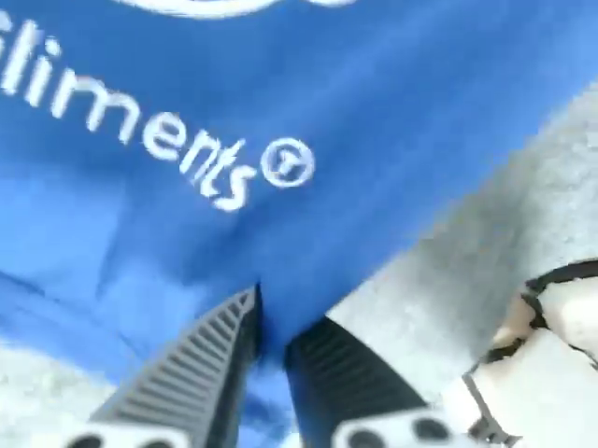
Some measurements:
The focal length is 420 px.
distance camera the point at [523, 221] Answer: The estimated depth of the point at [523, 221] from the camera is 0.188 m.
How far does the camera sit from the point at [456, 375]? Answer: The point at [456, 375] is at a depth of 0.229 m.
Work out which of the point at [522, 420] and the point at [265, 237] is closer to the camera. Answer: Of the point at [522, 420] and the point at [265, 237], the one in front from the camera's view is the point at [265, 237].
